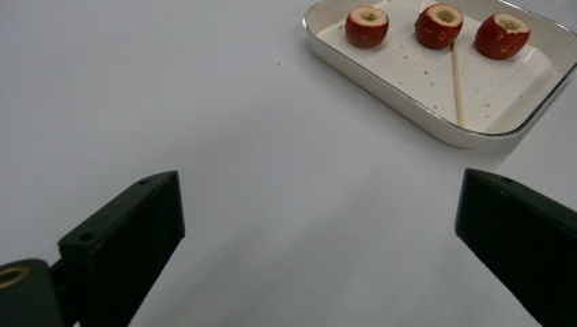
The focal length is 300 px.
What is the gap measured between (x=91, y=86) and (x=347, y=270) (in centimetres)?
18.1

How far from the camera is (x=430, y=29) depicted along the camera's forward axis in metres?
0.20

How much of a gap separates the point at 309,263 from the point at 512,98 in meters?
0.17

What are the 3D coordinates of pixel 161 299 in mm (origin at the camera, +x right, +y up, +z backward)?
(-49, -52, -114)

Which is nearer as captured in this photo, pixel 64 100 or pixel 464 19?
pixel 64 100

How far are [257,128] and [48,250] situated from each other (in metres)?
0.11

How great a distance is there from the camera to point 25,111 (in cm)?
16.6

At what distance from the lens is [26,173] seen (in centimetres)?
14.3

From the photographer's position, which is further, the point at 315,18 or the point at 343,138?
the point at 315,18

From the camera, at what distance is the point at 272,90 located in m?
0.18

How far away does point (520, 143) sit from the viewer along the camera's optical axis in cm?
16.7

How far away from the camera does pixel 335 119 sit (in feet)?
0.56

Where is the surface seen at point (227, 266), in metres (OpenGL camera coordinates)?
(-0.025, -0.042, -0.122)

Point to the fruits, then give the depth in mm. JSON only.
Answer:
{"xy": [440, 25], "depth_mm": 196}

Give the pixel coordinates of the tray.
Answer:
(381,78)

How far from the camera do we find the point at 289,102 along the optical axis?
0.18 meters

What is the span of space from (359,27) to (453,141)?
96 millimetres

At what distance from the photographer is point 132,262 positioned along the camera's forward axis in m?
0.07

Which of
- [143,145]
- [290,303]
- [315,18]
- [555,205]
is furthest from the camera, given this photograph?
[315,18]

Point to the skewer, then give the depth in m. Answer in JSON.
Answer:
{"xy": [457, 85], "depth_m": 0.188}
